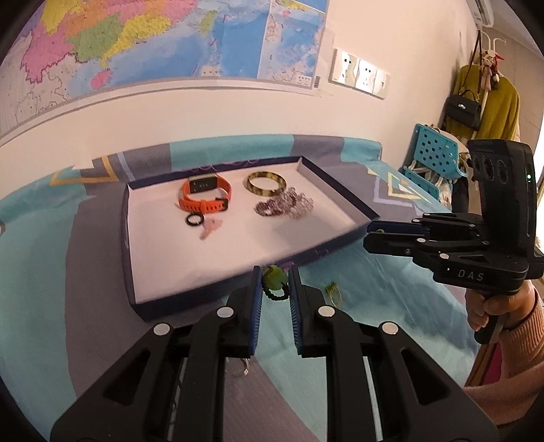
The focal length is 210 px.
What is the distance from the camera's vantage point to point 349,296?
0.193 metres

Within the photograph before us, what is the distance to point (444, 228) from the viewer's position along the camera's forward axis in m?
0.149

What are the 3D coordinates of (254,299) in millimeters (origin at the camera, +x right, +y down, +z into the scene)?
(-9, 37, 91)

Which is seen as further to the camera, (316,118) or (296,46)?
(316,118)

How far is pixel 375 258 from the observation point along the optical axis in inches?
9.44

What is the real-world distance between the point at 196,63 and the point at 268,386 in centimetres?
41.7

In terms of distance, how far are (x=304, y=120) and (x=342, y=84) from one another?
14.7 cm

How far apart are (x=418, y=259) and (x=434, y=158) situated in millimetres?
845

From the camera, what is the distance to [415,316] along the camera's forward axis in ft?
0.582

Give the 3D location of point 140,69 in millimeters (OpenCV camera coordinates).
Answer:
(-204, -230, 209)

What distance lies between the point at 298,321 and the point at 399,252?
109 millimetres

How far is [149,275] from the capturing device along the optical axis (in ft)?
0.560

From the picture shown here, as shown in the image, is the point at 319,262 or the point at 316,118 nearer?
the point at 319,262

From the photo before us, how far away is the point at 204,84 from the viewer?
28.4 centimetres

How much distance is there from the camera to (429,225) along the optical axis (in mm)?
157

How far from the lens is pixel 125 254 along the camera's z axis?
153 mm

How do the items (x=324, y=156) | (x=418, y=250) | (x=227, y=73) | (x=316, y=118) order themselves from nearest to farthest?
1. (x=418, y=250)
2. (x=227, y=73)
3. (x=316, y=118)
4. (x=324, y=156)
